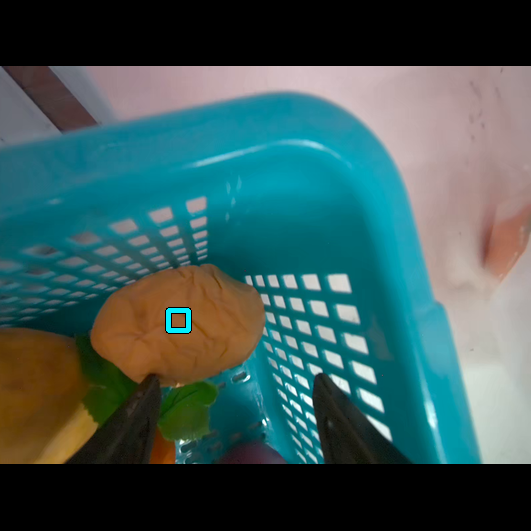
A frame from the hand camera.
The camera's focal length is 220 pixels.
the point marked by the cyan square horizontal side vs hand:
left
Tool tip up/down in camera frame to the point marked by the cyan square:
up
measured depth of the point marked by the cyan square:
92 millimetres
